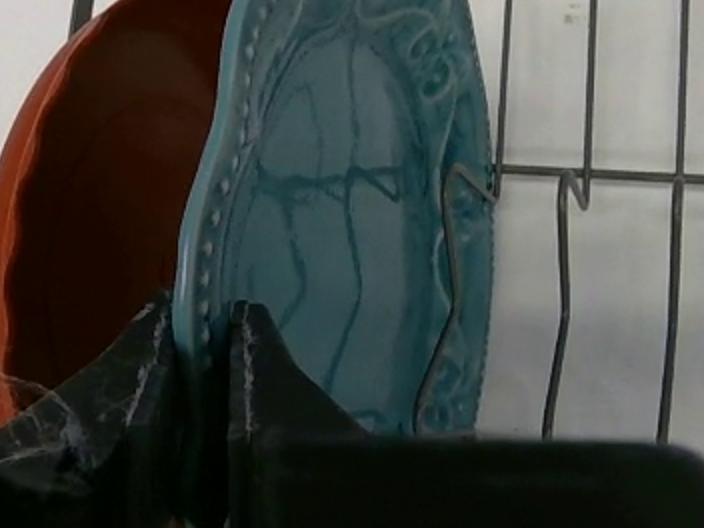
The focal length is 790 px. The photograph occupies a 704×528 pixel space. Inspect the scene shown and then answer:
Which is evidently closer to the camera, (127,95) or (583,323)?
(127,95)

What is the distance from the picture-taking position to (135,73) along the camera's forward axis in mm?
196

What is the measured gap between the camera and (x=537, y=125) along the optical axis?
0.316 m

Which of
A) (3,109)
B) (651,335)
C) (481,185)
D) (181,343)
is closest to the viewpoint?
(181,343)

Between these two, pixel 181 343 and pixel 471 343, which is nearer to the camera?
pixel 181 343

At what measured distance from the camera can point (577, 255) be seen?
30.9 cm

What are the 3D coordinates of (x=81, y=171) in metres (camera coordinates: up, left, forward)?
(0.023, 0.067, 0.186)

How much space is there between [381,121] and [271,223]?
0.187ft

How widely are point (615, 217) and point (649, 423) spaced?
7.6 centimetres

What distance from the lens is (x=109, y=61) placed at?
0.615 ft

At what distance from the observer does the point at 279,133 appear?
0.575ft

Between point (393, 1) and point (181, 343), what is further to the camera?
point (393, 1)

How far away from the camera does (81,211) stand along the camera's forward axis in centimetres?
18.7

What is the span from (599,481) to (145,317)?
10.1cm

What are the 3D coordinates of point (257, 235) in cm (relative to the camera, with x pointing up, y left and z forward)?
(0.6, 2.1, 17.0)

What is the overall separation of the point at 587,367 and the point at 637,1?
0.143 m

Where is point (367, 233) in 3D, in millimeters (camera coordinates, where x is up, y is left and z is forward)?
(8, -4, 213)

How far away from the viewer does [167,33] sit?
0.661 ft

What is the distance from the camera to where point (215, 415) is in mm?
88

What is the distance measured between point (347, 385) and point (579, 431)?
0.126 metres

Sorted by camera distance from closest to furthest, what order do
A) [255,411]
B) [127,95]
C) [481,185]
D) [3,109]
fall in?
[255,411], [127,95], [481,185], [3,109]

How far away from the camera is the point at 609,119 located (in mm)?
313

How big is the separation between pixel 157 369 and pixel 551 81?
0.832 ft
